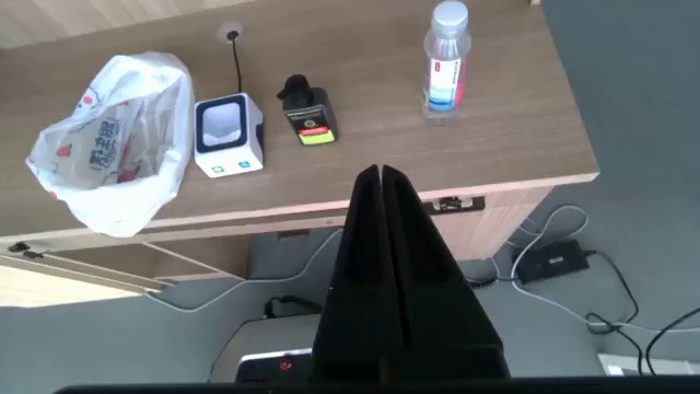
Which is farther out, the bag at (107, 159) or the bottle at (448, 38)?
bag
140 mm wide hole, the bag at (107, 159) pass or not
no
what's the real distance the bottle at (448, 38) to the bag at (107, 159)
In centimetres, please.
60.6
